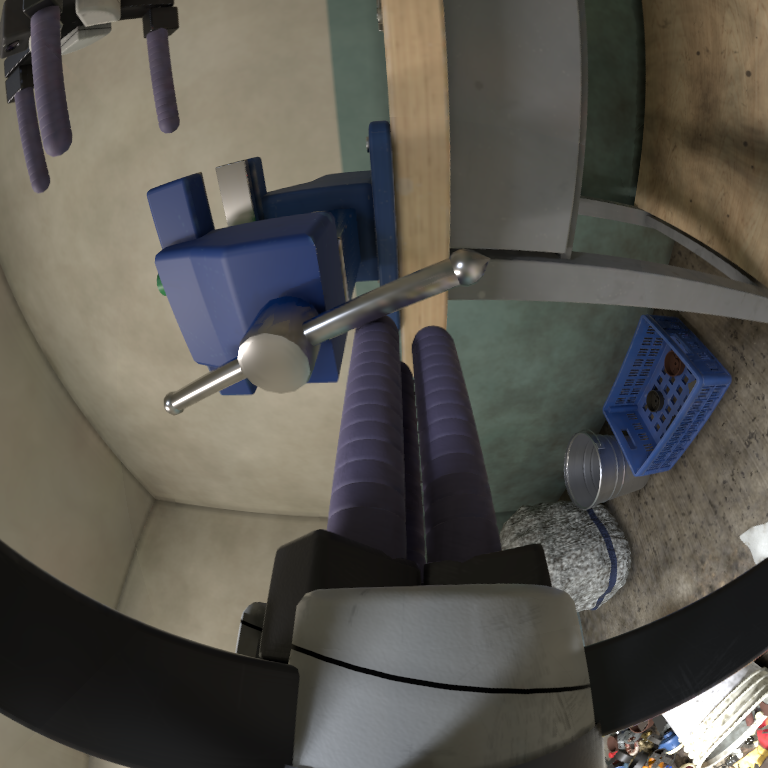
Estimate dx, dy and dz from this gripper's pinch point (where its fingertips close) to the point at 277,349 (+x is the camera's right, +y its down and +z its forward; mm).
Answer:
(-44, 5, -26)

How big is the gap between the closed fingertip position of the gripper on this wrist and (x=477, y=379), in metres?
1.027

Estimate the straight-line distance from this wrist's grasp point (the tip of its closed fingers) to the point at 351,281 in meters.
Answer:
0.079

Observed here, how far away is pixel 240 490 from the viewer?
168.1cm

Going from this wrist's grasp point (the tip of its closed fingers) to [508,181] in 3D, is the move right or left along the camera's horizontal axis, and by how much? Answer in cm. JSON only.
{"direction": "right", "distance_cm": 9.7}

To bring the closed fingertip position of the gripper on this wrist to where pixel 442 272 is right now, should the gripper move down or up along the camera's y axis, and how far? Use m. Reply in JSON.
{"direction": "up", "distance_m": 0.018}

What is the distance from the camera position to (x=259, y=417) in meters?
1.275

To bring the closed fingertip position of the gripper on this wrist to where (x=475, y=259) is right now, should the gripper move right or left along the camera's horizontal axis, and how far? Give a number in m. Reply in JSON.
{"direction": "right", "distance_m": 0.022}

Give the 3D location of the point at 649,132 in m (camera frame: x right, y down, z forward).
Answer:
(0.644, -0.610, 0.479)

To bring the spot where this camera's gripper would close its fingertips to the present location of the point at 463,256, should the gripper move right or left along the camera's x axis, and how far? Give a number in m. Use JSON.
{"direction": "right", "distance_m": 0.018}

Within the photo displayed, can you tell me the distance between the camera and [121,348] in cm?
105.3

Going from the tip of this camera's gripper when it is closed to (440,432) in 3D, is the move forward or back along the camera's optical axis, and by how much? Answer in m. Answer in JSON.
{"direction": "back", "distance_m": 0.053}

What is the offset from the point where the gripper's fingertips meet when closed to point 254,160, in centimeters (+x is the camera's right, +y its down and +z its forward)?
(-9.9, -14.2, 5.4)

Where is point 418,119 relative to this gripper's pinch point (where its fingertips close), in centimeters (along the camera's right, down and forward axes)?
(1.5, -14.8, 2.7)

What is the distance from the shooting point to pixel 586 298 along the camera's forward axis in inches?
12.00

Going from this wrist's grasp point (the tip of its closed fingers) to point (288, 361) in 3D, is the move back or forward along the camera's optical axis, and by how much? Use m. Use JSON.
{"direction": "back", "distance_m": 0.022}

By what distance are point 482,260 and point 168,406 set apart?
155mm

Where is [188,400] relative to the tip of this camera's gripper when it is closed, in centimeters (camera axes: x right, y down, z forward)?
(-10.0, 2.5, 0.3)
